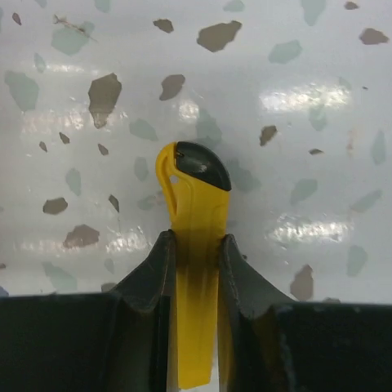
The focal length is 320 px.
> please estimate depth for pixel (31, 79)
0.150 meters
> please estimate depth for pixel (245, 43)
0.139 meters
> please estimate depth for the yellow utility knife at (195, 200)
0.131 meters
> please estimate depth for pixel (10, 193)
0.165 meters
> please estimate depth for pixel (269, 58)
0.139 meters
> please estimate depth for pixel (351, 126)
0.143 meters
